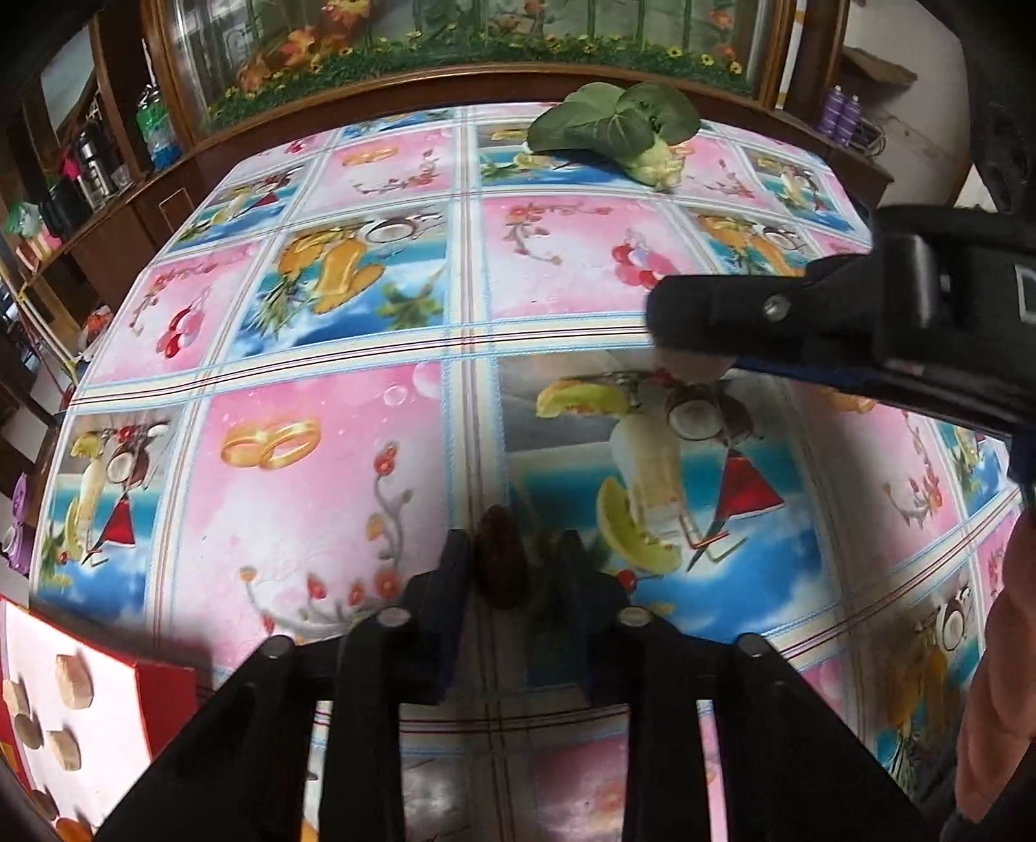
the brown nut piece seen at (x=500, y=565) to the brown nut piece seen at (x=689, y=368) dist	8.1cm
